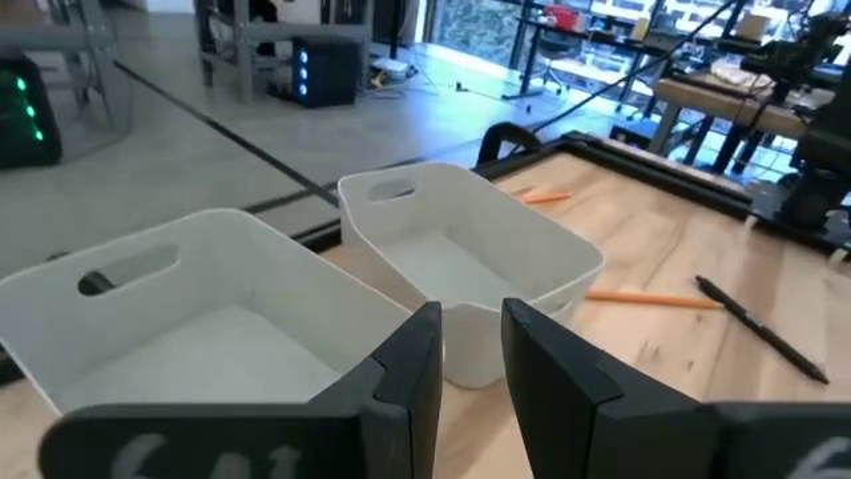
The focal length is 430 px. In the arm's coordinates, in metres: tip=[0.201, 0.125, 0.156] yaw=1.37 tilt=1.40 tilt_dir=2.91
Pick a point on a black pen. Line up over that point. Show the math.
Black pen: pixel (802, 363)
Where the gripper would land: below the picture
Error right in the picture: about 0.346 m
Error up in the picture: about 0.189 m
Picture right, in the arm's axes = (cos(yaw), sin(yaw)) = (cos(1.37), sin(1.37)) = (0.199, 0.980)
Picture up, in the arm's axes = (-sin(yaw), cos(yaw)) = (-0.980, 0.199)
Move = error right * picture right + error up * picture up = 0.346 * (0.199, 0.980) + 0.189 * (-0.980, 0.199) = (-0.116, 0.377) m
Goal = tip + move = (0.201, 0.125) + (-0.116, 0.377) = (0.085, 0.502) m
Distance to move = sqrt((-0.116)^2 + 0.377^2) = 0.394 m
Lined up before the move (within 0.02 m)? 0.394 >= 0.02, so no
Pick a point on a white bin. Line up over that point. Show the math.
White bin: pixel (450, 245)
Where the gripper would land: below the picture
Error right in the picture: about 0.036 m
Error up in the picture: about 0.307 m
Picture right, in the arm's axes = (cos(yaw), sin(yaw)) = (cos(1.37), sin(1.37)) = (0.199, 0.980)
Picture up, in the arm's axes = (-sin(yaw), cos(yaw)) = (-0.980, 0.199)
Move = error right * picture right + error up * picture up = 0.036 * (0.199, 0.980) + 0.307 * (-0.980, 0.199) = (-0.294, 0.096) m
Goal = tip + move = (0.201, 0.125) + (-0.294, 0.096) = (-0.093, 0.221) m
Distance to move = sqrt((-0.294)^2 + 0.096^2) = 0.309 m
Lined up before the move (within 0.02 m)? 0.309 >= 0.02, so no
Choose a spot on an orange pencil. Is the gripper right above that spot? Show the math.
Orange pencil: pixel (645, 298)
Where the gripper would land: below the picture
Error right in the picture: about 0.230 m
Error up in the picture: about 0.255 m
Picture right, in the arm's axes = (cos(yaw), sin(yaw)) = (cos(1.37), sin(1.37)) = (0.199, 0.980)
Picture up, in the arm's axes = (-sin(yaw), cos(yaw)) = (-0.980, 0.199)
Move = error right * picture right + error up * picture up = 0.230 * (0.199, 0.980) + 0.255 * (-0.980, 0.199) = (-0.204, 0.276) m
Goal = tip + move = (0.201, 0.125) + (-0.204, 0.276) = (-0.003, 0.401) m
Distance to move = sqrt((-0.204)^2 + 0.276^2) = 0.343 m
Lined up (within 0.02 m)? 0.343 >= 0.02, so no
